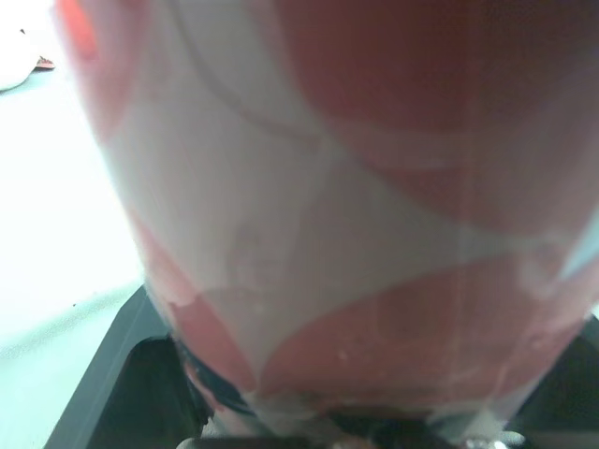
**what's the real distance the surface at (x=31, y=215) to the tube wall seen at (x=328, y=235)
Measure in millimetres.**
150

**what's the real distance the surface at (x=346, y=142) to the surface at (x=50, y=404)
Measure in millimetres.**
92

**what's the real distance the surface at (x=70, y=340) to the surface at (x=109, y=141)
Measure in millimetres.**
75

